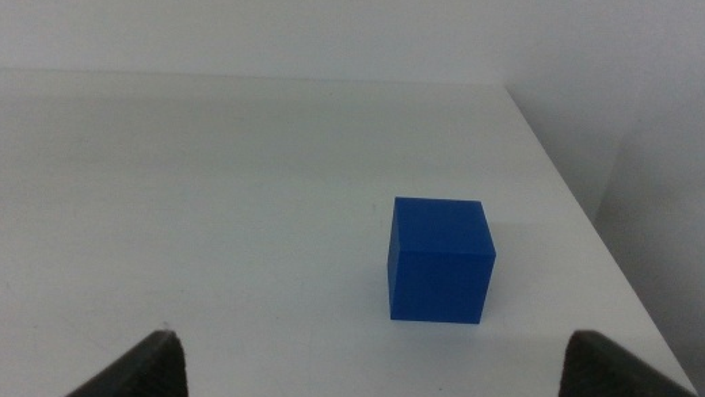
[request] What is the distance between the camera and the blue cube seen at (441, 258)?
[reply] 12.1 inches.
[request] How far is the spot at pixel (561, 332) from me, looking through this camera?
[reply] 13.2 inches.
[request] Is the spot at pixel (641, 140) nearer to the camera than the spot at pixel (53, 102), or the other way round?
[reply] The spot at pixel (53, 102).
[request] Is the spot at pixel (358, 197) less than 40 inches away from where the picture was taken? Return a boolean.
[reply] True
